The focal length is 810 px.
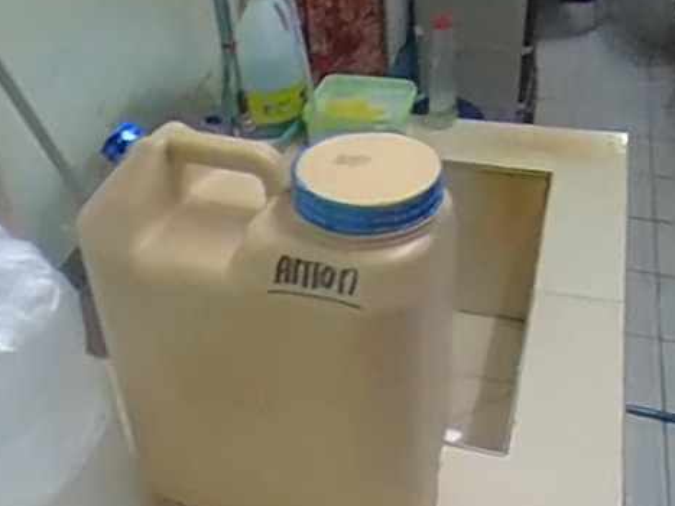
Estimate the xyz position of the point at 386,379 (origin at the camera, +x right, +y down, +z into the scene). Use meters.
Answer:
(0.040, 0.103, 0.664)

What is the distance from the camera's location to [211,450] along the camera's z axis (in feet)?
2.66

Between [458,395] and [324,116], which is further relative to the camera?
[324,116]

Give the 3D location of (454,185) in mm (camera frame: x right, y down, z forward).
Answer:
(229, -132, 1574)

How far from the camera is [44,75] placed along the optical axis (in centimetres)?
127.2

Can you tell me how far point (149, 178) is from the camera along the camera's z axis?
0.69 meters

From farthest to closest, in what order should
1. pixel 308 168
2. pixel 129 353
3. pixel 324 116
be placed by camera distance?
pixel 324 116 > pixel 129 353 > pixel 308 168

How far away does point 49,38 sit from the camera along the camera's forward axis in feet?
4.07

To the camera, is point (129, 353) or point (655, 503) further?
point (655, 503)

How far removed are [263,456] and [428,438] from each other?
0.17 metres

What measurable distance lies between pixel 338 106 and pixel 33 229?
0.76 meters

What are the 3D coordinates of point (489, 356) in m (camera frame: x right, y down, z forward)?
(0.314, 0.213, 1.678)

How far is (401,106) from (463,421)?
0.64m

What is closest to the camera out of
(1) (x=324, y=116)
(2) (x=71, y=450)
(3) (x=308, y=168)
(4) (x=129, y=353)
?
(3) (x=308, y=168)

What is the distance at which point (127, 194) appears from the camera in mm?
682

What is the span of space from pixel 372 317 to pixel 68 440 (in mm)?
291

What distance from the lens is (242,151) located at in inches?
26.30

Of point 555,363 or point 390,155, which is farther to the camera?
point 555,363

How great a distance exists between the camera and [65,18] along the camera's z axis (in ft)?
4.03

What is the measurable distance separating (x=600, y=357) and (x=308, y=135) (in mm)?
768

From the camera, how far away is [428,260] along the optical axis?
645 millimetres

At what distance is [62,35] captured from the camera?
1245mm
